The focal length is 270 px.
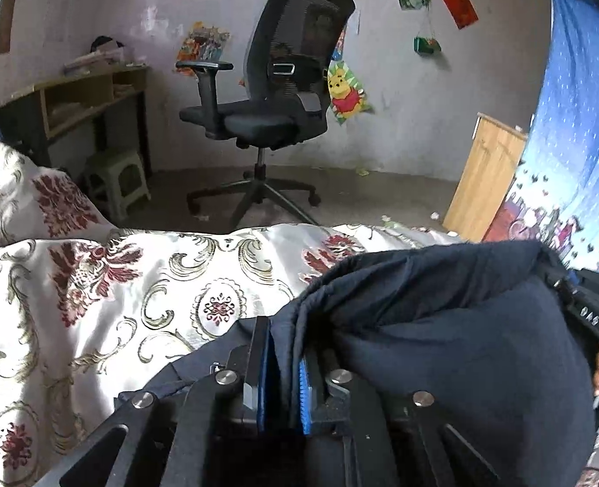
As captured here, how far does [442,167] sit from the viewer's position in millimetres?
2124

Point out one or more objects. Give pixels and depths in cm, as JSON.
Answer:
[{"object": "floral bedspread", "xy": [65, 302], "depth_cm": 23.7}]

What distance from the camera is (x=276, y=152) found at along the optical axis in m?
1.743

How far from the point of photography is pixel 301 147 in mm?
1768

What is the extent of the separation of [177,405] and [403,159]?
225.1cm

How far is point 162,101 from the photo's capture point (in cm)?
132.2

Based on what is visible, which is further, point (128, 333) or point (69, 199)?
point (69, 199)

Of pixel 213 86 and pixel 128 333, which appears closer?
pixel 128 333

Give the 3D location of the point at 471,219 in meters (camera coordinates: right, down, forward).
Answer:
(0.951, -0.140, 1.265)

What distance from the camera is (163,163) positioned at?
1551 mm

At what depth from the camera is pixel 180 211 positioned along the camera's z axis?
1.206 m

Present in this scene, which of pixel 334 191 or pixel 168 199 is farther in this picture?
pixel 334 191

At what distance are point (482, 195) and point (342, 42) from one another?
1246mm

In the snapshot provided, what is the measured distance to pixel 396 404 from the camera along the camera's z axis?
6.5cm

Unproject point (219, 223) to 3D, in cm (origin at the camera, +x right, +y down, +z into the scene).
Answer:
(-35.6, -9.0, 116.8)

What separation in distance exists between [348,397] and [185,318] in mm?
248

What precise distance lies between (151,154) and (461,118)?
245.2 centimetres

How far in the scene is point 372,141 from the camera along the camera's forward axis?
6.095 feet
